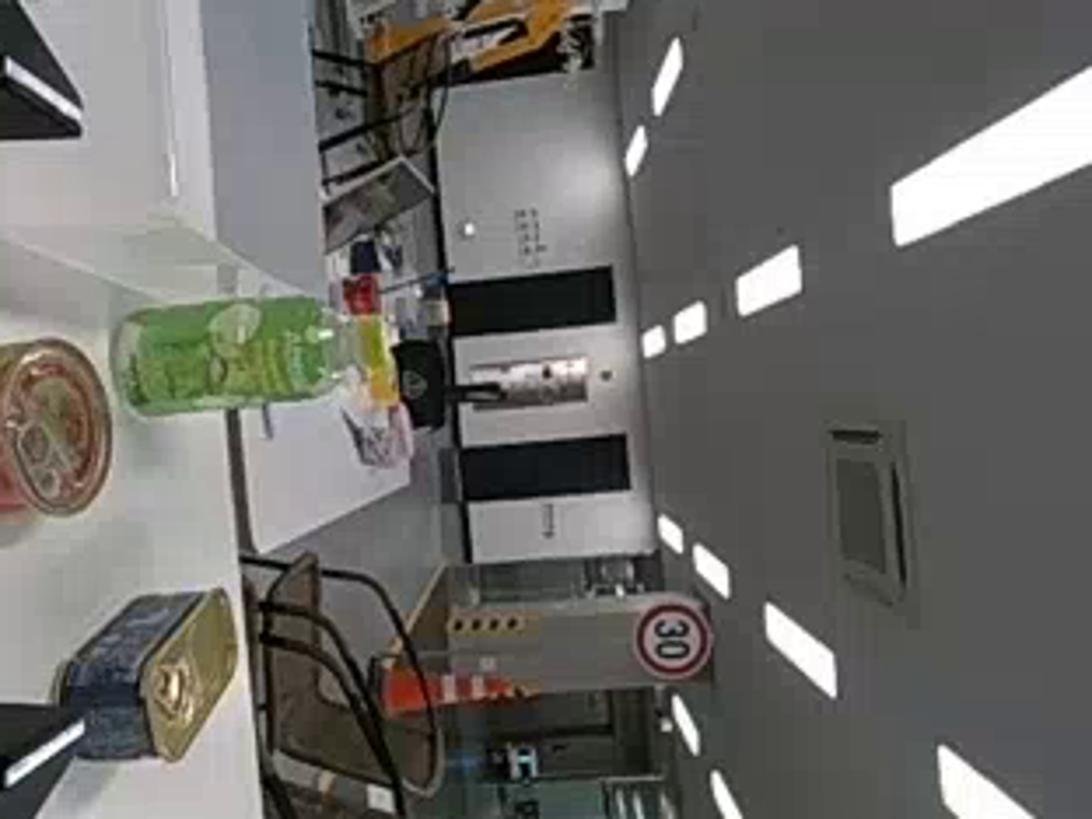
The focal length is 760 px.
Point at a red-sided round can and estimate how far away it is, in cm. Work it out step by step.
Pixel: (22, 414)
Edge pixels: (22, 344), (22, 509)
Span in pixels = 509 - 344 = 165 px
Actual span: about 6.6 cm
Distance from the camera = focal length * actual span / span in pixels = 760 * 6.6 / 165 = 30.4 cm
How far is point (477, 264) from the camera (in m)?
7.248
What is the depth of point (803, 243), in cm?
399.3
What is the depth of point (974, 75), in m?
2.601
